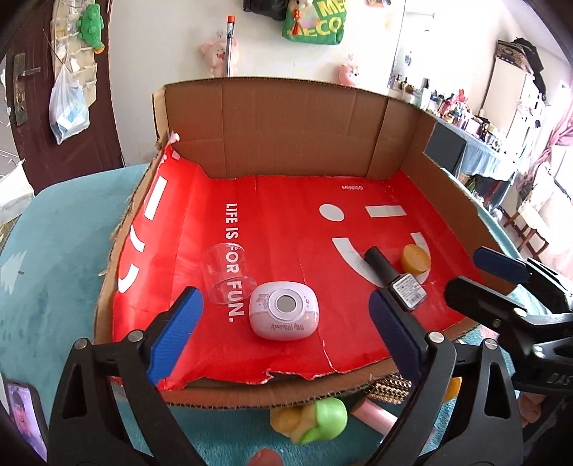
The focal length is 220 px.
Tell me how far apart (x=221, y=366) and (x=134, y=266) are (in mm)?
100

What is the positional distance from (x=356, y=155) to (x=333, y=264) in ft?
0.582

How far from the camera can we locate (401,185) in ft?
1.048

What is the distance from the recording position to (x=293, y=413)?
9.5 centimetres

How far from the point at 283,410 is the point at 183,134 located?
0.287m

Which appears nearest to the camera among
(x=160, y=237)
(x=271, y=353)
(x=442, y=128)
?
(x=271, y=353)

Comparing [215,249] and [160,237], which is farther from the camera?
[215,249]

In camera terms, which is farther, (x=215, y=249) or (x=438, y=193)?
(x=438, y=193)

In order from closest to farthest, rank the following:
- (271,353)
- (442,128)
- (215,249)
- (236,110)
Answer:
(271,353)
(215,249)
(236,110)
(442,128)

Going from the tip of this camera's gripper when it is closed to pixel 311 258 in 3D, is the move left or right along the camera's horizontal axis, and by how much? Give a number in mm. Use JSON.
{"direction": "right", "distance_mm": 26}

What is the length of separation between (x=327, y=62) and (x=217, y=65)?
635mm

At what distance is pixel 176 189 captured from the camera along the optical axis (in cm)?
22.0

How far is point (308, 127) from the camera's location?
0.259 metres

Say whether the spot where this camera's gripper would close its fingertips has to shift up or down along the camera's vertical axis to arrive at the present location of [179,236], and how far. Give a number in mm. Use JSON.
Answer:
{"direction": "up", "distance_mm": 28}

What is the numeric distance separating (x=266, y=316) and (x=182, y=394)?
81 mm

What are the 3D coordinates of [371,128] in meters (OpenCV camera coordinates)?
(0.121, -0.139, 0.269)

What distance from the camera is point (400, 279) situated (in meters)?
0.181

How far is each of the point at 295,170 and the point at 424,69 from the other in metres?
1.711

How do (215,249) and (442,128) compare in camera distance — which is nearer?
(215,249)

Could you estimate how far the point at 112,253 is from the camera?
0.113 meters

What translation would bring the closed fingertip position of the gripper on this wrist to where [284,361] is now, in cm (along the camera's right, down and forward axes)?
(0.1, 6.1, 0.8)

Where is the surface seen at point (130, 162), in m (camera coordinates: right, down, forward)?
(-1.034, -0.445, 1.174)

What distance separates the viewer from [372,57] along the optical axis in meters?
1.011

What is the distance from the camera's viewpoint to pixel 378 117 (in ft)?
0.841

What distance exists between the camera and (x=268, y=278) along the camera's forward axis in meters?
0.191

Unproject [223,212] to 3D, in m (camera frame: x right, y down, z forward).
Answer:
(-0.070, -0.018, 0.245)

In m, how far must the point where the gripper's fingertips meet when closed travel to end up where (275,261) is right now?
0.075
